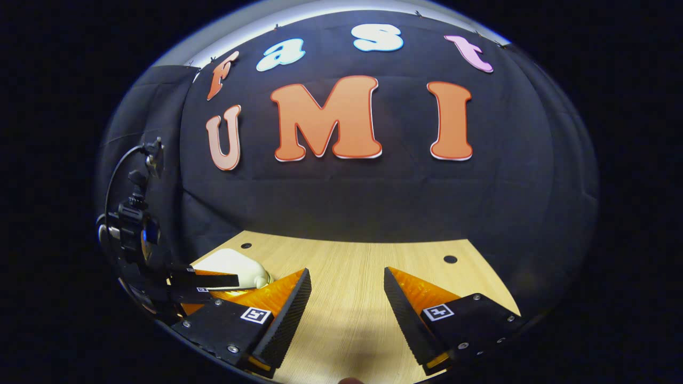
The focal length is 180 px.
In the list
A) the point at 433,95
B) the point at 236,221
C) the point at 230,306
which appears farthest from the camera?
the point at 236,221

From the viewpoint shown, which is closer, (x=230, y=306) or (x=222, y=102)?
(x=230, y=306)

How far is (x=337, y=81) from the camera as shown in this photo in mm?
414

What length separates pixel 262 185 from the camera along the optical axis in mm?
617

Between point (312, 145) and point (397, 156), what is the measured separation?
0.265m

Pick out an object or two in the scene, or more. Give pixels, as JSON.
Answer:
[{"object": "suitcase", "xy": [232, 264]}]

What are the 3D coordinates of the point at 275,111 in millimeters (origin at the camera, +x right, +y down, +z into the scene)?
(-234, -334, 490)

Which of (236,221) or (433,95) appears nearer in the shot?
(433,95)

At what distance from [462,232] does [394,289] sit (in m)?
0.641

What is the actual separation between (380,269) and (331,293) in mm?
181

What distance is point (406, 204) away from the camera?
55.0 centimetres

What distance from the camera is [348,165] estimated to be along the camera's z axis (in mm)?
520

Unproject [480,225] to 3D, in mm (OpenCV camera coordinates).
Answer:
(565, 134, 526)

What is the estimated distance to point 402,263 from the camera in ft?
1.685

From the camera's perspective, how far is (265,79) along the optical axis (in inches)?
17.69

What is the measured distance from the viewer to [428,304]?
0.252 feet

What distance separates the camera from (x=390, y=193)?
21.28 inches

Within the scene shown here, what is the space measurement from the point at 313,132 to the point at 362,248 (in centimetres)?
50.0
